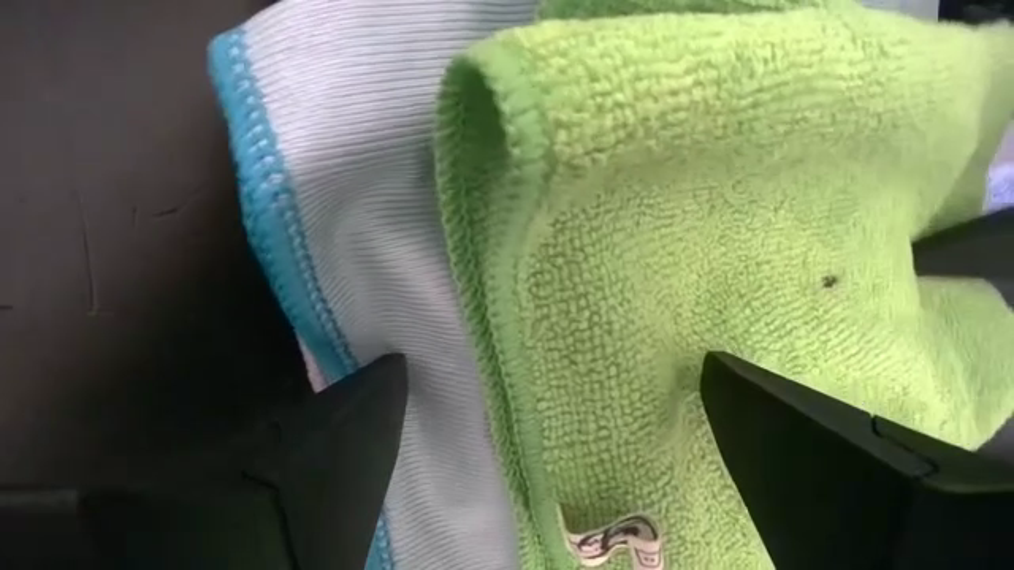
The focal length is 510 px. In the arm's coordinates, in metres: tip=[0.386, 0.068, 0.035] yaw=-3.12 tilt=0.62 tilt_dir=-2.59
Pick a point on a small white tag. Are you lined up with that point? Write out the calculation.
Small white tag: at (631, 532)
Where the gripper would land if lowered straight down: (558, 379)
Gap right in the picture ≈ 0.011 m
Gap up in the picture ≈ -0.032 m
Picture right, in the arm's axes = (cos(yaw), sin(yaw)) = (cos(-3.12), sin(-3.12)) = (-1.000, -0.022)
Picture up, in the arm's axes = (-sin(yaw), cos(yaw)) = (0.022, -1.000)
Move = gap right × picture right + gap up × picture up = 0.011 × (-1.000, -0.022) + (-0.032) × (0.022, -1.000) = (-0.012, 0.032) m
Target = tip + move = (0.386, 0.068) + (-0.012, 0.032) = (0.374, 0.100) m
Length of the move = √((-0.012)² + 0.032²) = 0.034 m
Lined up (within 0.02 m)? 0.034 ≥ 0.02, so no
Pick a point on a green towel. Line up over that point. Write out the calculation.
Green towel: at (702, 163)
Where the gripper would land if lowered straight down: (558, 379)
Gap right in the picture ≈ 0.017 m
Gap up in the picture ≈ 0.043 m
Picture right, in the arm's axes = (cos(yaw), sin(yaw)) = (cos(-3.12), sin(-3.12)) = (-1.000, -0.022)
Picture up, in the arm's axes = (-sin(yaw), cos(yaw)) = (0.022, -1.000)
Move = gap right × picture right + gap up × picture up = 0.017 × (-1.000, -0.022) + 0.043 × (0.022, -1.000) = (-0.016, -0.043) m
Target = tip + move = (0.386, 0.068) + (-0.016, -0.043) = (0.370, 0.025) m
Length of the move = √((-0.016)² + (-0.043)²) = 0.046 m
Already lined up (within 0.02 m)? 0.046 ≥ 0.02, so no
